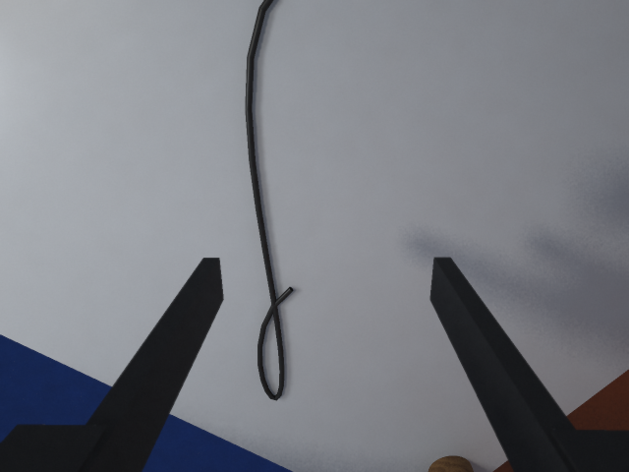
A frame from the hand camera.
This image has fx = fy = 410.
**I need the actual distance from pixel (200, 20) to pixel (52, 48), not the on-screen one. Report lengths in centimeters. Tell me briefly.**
The distance separating pixel (200, 20) and pixel (52, 48) is roughly 8.9 centimeters.

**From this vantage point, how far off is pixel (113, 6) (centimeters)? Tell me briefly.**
From the lens, pixel (113, 6) is about 23.3 centimeters away.

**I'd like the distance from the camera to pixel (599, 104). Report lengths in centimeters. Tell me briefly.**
Relative to the camera, pixel (599, 104) sits at a depth of 25.9 centimeters.

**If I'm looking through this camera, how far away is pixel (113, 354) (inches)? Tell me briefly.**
Pixel (113, 354) is at a depth of 13.2 inches.

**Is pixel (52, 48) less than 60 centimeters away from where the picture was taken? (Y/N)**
Y

